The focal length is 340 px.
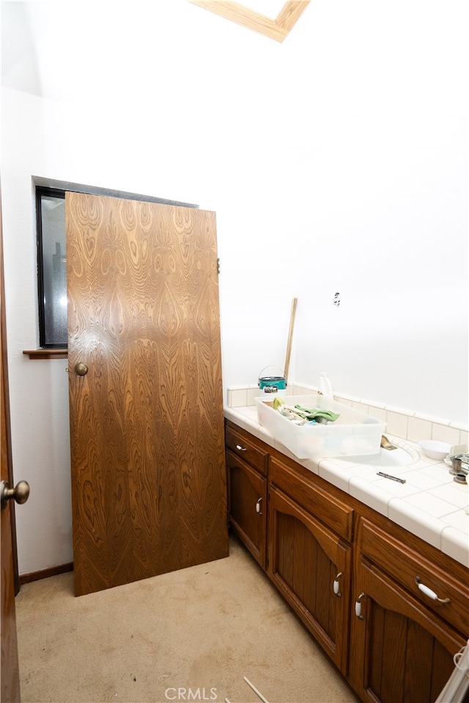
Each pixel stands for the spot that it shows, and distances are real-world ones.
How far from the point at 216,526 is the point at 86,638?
77cm

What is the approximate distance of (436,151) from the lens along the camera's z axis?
1.41 metres

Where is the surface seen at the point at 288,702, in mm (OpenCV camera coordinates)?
(193, 1262, 1219)

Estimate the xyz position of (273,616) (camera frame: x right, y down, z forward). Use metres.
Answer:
(0.18, 1.24, 1.58)

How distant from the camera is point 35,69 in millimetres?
1555

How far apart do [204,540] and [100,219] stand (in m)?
1.83

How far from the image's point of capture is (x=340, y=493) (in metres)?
1.21

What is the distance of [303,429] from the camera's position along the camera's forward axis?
4.37 ft

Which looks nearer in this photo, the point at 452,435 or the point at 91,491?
the point at 452,435

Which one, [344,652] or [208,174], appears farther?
[208,174]

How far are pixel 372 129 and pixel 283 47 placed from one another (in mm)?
561

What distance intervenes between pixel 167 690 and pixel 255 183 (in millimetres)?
2592

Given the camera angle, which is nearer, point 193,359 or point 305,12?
point 305,12

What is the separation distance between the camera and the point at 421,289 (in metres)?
1.50

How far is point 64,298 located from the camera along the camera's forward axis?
1941 mm

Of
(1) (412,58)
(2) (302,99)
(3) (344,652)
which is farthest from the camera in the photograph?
(2) (302,99)

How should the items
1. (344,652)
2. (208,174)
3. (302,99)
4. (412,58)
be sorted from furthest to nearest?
(208,174), (302,99), (412,58), (344,652)

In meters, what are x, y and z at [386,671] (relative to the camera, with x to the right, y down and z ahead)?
(0.47, 0.98, 1.04)

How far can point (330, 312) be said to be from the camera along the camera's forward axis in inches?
81.2

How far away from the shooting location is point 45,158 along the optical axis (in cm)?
175

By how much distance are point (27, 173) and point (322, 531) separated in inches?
84.3

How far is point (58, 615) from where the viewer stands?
1.59 m

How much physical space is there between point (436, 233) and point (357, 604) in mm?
1433
